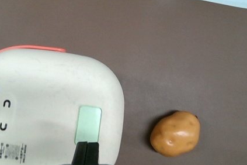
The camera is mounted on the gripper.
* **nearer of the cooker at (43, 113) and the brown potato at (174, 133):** cooker
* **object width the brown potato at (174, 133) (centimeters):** 9.0
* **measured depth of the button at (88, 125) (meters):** 0.246
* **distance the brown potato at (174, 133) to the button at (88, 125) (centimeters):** 19.0
